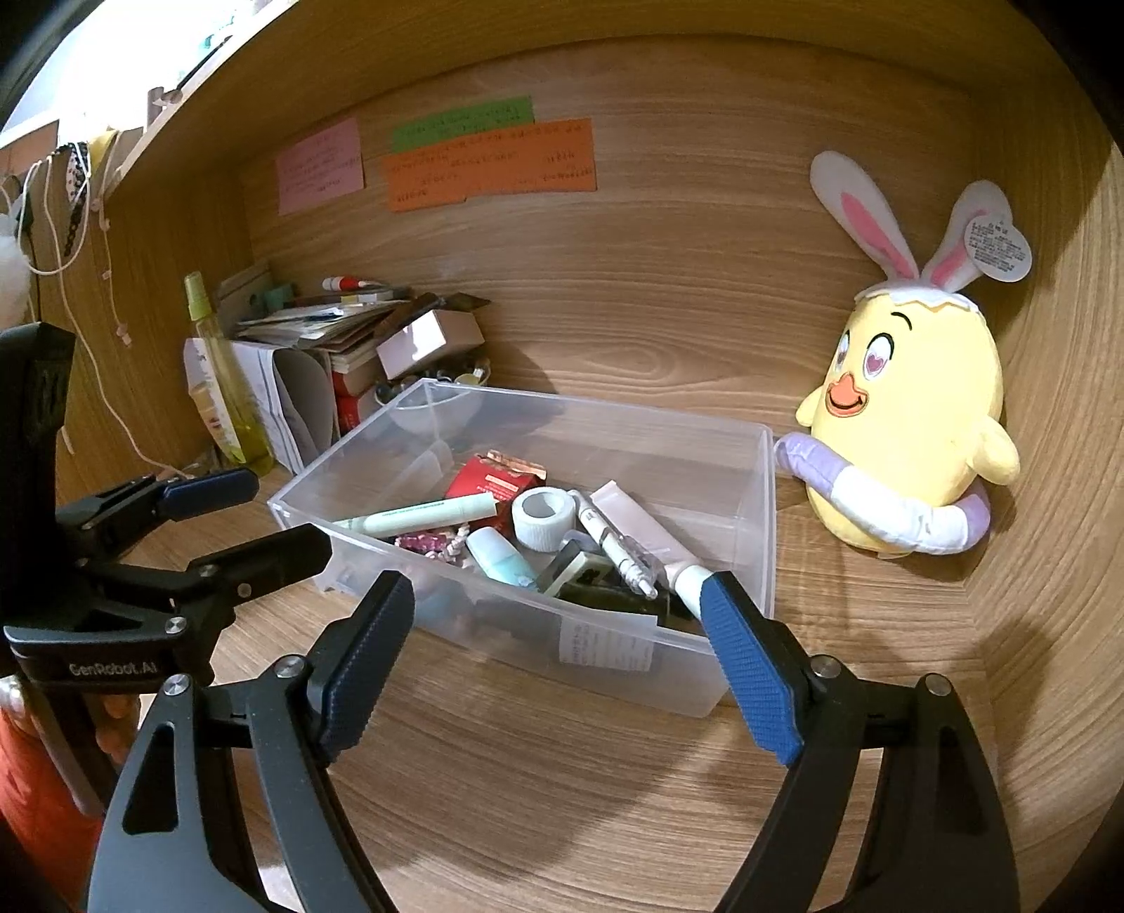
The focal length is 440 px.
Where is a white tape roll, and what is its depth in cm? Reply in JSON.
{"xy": [541, 520], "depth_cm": 25.9}
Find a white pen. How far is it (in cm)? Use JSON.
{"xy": [619, 548], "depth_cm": 21.7}
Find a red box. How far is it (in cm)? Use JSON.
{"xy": [492, 485], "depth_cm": 28.9}
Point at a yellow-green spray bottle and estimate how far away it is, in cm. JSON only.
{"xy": [222, 380], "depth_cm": 31.5}
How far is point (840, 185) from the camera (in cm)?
20.5
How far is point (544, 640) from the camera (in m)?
0.177
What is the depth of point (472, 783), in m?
0.157
